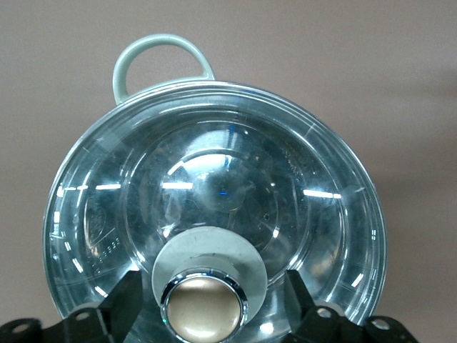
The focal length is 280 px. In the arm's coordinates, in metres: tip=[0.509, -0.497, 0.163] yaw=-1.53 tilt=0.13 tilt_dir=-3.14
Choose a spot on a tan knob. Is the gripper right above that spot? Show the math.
Tan knob: at (203, 311)
Spot straight below the gripper: (213, 279)
Error right in the picture ≈ -0.003 m
Error up in the picture ≈ -0.002 m
Picture right, in the arm's axes = (cos(yaw), sin(yaw)) = (cos(-1.53), sin(-1.53)) = (0.041, -0.999)
Picture up, in the arm's axes = (-sin(yaw), cos(yaw)) = (0.999, 0.041)
Move = error right × picture right + error up × picture up = -0.003 × (0.041, -0.999) + (-0.002) × (0.999, 0.041) = (-0.002, 0.003) m
Goal = tip + move = (0.509, -0.497) + (-0.002, 0.003) = (0.507, -0.494) m
Distance to move = √((-0.002)² + 0.003²) = 0.004 m
Lined up (within 0.02 m)? 0.004 < 0.02, so yes
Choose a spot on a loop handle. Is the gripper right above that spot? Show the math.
Loop handle: at (162, 55)
Spot straight below the gripper: (213, 279)
Error right in the picture ≈ -0.061 m
Error up in the picture ≈ 0.160 m
Picture right, in the arm's axes = (cos(yaw), sin(yaw)) = (cos(-1.53), sin(-1.53)) = (0.041, -0.999)
Picture up, in the arm's axes = (-sin(yaw), cos(yaw)) = (0.999, 0.041)
Move = error right × picture right + error up × picture up = -0.061 × (0.041, -0.999) + 0.160 × (0.999, 0.041) = (0.157, 0.067) m
Goal = tip + move = (0.509, -0.497) + (0.157, 0.067) = (0.666, -0.430) m
Distance to move = √(0.157² + 0.067²) = 0.171 m
Lined up (within 0.02 m)? 0.171 ≥ 0.02, so no
